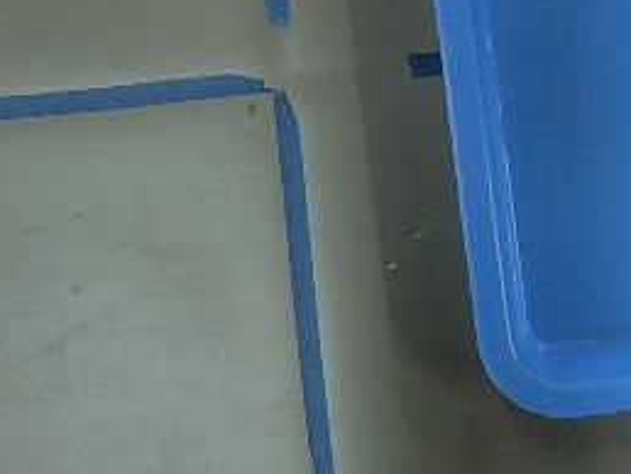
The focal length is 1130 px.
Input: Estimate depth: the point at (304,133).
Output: The point at (304,133) sits about 49.8 centimeters away.
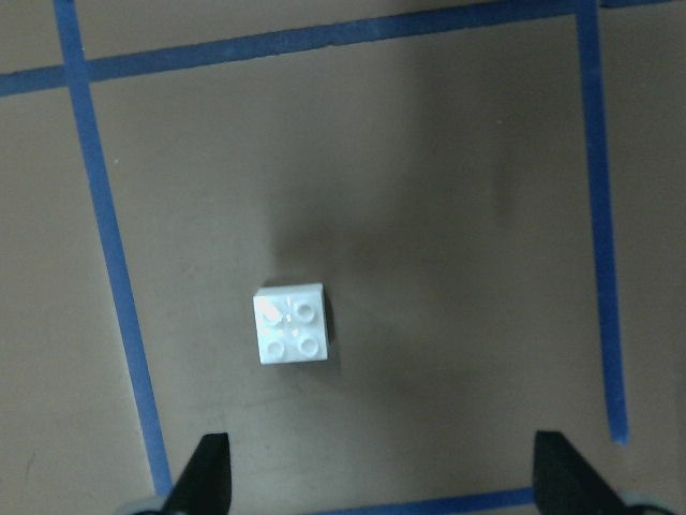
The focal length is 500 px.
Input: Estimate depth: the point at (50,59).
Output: The point at (50,59) sits about 22.0 centimeters away.
